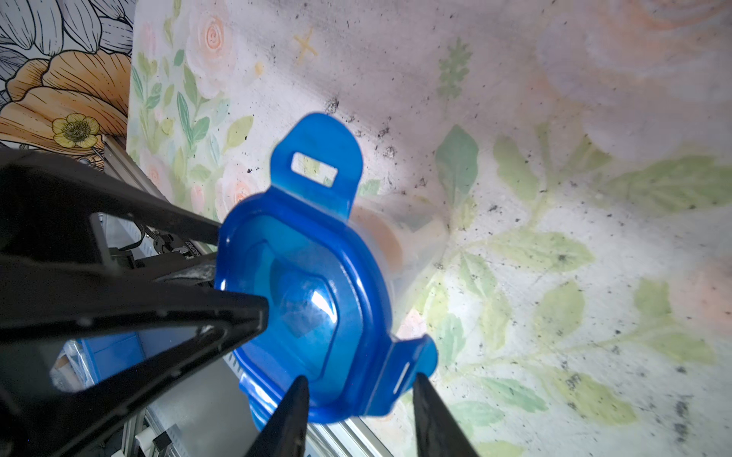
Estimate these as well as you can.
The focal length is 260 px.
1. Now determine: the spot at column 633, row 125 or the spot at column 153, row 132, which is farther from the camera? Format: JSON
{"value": "spot at column 153, row 132"}
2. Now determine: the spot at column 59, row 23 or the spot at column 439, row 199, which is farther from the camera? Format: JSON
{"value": "spot at column 59, row 23"}
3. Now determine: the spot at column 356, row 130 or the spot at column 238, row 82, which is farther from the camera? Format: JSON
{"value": "spot at column 238, row 82"}
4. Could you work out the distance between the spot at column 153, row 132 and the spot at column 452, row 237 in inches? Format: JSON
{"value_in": 18}
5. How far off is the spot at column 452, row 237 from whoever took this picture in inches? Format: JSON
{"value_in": 8}
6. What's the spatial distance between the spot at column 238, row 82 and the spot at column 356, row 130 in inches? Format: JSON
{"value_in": 6}
